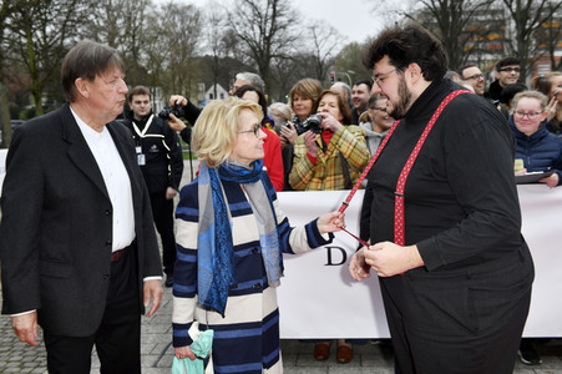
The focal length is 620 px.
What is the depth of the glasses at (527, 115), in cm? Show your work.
Edges: (513, 113), (541, 114)
True size ≈ 16.8 cm
Apparent size = sqrt((541 - 513)^2 + (114 - 113)^2) = 28 px
Depth = focal length * true size / apparent size = 620 * 16.8 / 28 = 372.0 cm
